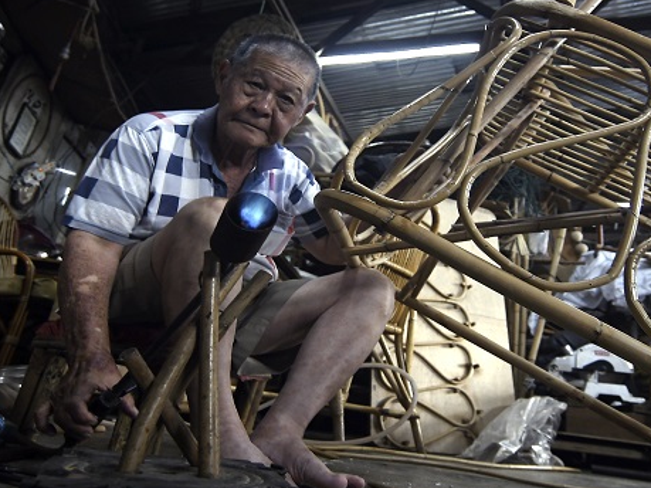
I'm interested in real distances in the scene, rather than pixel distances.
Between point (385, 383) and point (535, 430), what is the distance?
678 mm

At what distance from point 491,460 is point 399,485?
40.0 inches

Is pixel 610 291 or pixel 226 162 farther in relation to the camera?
pixel 610 291

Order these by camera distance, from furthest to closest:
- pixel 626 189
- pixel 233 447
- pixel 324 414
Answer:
pixel 324 414 → pixel 626 189 → pixel 233 447

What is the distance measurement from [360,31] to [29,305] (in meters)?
3.45

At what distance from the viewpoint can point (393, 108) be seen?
576 cm

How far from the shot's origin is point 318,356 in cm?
112

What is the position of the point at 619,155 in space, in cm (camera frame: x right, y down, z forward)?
(65, -20, 120)

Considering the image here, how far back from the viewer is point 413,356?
2.67m

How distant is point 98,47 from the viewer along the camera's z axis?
419 cm

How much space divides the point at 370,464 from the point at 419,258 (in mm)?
823

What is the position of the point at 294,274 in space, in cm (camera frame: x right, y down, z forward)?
(-11, 11, 205)

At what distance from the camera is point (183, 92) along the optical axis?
590cm

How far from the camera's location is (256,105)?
4.24ft

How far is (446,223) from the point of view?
9.54 feet

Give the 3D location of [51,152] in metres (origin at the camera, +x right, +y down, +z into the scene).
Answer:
(-2.51, -0.84, 5.36)

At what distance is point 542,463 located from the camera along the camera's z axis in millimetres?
2128

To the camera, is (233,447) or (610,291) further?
(610,291)

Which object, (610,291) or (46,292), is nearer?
(46,292)

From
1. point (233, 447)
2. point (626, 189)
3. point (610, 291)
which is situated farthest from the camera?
point (610, 291)

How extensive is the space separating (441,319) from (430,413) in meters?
1.51

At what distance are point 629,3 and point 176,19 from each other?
12.4 ft

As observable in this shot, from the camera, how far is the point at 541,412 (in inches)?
92.9
